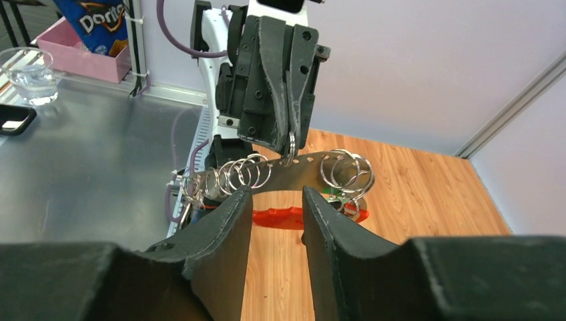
(1) Which would the camera see as farther away: the spot at pixel (118, 95) or the spot at pixel (321, 223)? Tell me briefly.
Solution: Looks like the spot at pixel (118, 95).
(2) For this image, is the camera closer to the spot at pixel (150, 239) or not, when compared with the spot at pixel (480, 114)?
Solution: Yes
(3) Let me know the depth of the spot at pixel (213, 251). In inches, please. Tell me briefly.
Solution: Looks like 3in.
(4) Okay, how far behind the spot at pixel (275, 252) does the spot at pixel (467, 188) sit, in inches? Answer in a sentence.
Solution: The spot at pixel (467, 188) is farther by 11in.
(5) How far from the spot at pixel (213, 251) is the spot at pixel (118, 95), in inches? Tell me briefly.
Solution: Somewhere around 30in.
(6) What's the straight distance from the spot at pixel (467, 188) over to the spot at pixel (150, 239), in inches? Tell me briefly.
Solution: Close to 33in.
